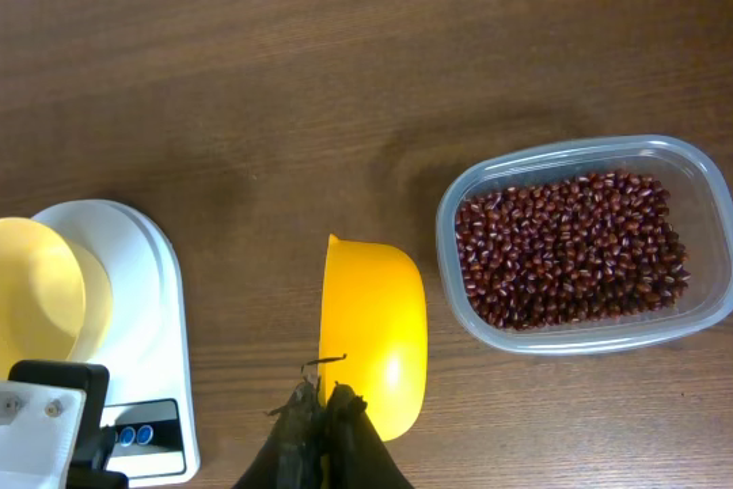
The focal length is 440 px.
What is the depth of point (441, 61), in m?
0.362
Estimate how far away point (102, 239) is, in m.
0.329
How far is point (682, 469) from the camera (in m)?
0.291
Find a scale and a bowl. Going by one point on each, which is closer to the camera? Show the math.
Scale: pixel (140, 353), depth ≈ 32.5 cm
Bowl: pixel (656, 155), depth ≈ 25.9 cm
Comparison: 25.9 < 32.5
Closer to the camera: bowl
